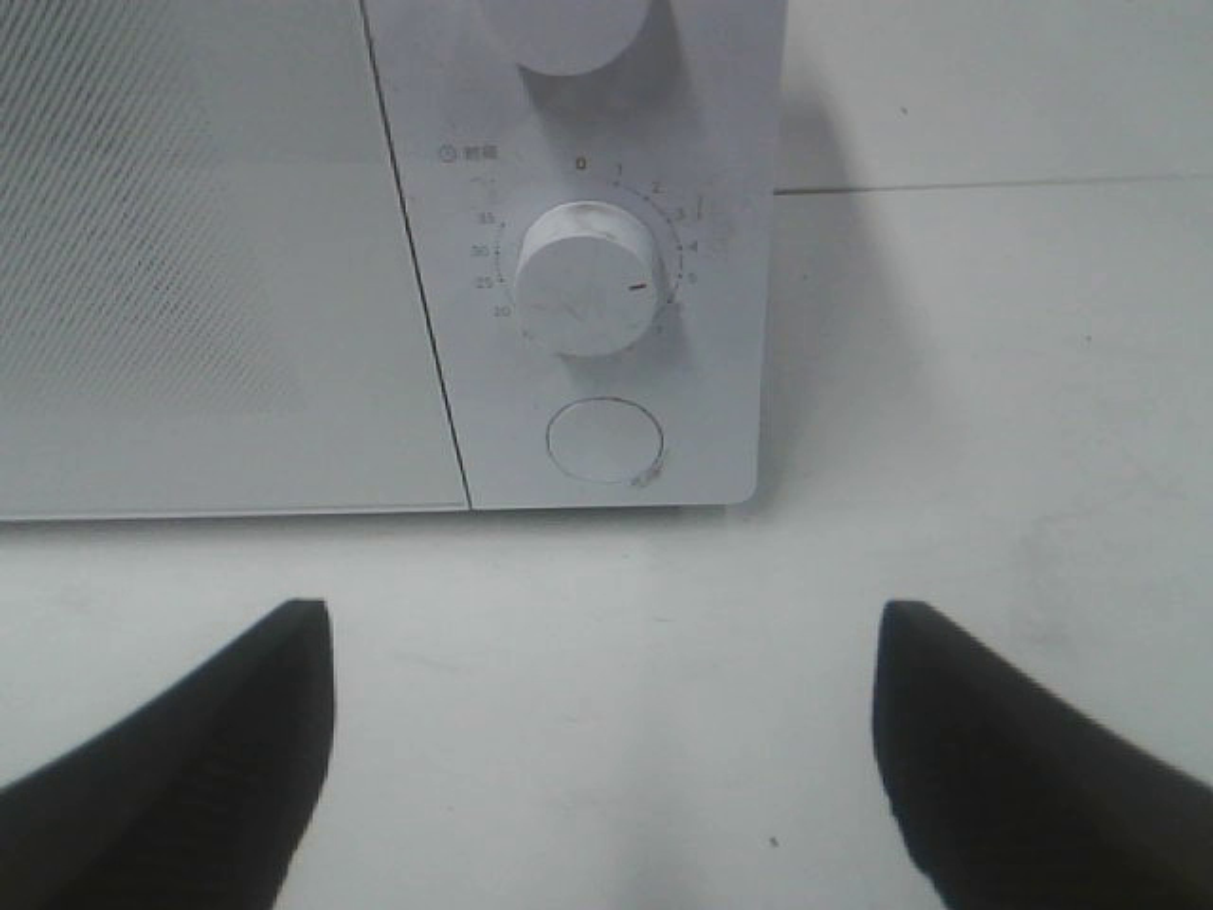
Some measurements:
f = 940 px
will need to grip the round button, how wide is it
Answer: 3.5 cm
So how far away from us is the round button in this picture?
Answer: 28.8 cm
